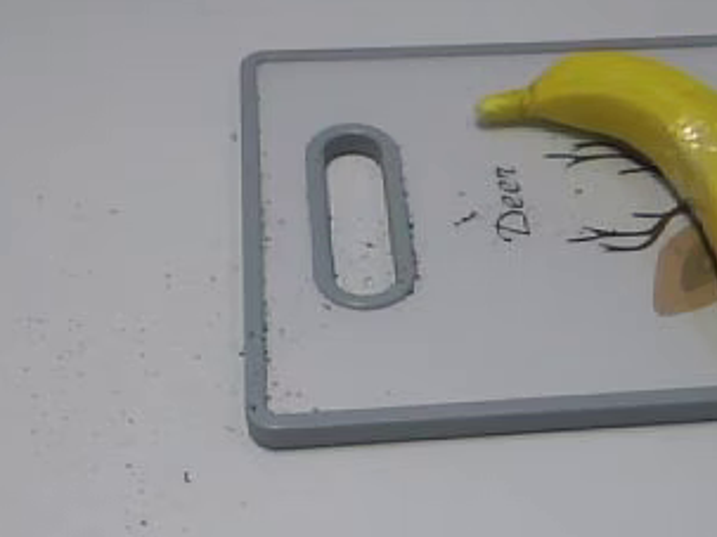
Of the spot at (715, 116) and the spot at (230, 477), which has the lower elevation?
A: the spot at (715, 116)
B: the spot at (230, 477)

B: the spot at (230, 477)

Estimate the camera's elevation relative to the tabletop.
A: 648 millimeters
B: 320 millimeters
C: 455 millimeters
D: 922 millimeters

B: 320 millimeters

